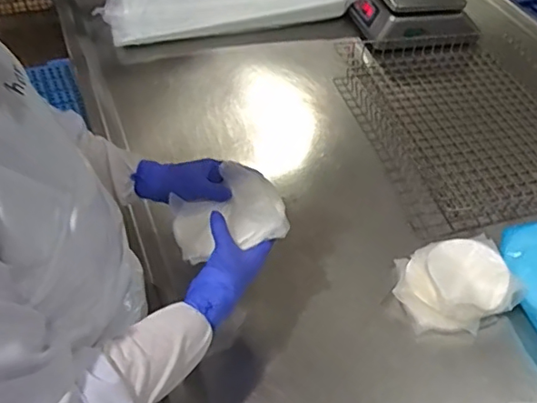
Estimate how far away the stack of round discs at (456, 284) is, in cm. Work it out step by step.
Edge pixels: (391, 291), (520, 291)
Actual size ≈ 19.3 cm
Size in pixels = 520 − 391 = 129 px
Focal length ≈ 550 px
Depth = focal length × actual size / size in pixels = 550 × 19.3 / 129 = 82.3 cm
